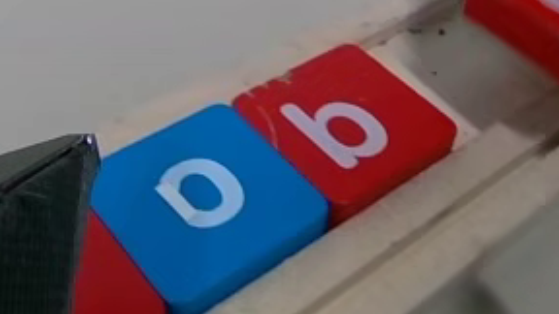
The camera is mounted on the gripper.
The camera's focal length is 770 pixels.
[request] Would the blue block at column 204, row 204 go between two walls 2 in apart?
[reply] Yes
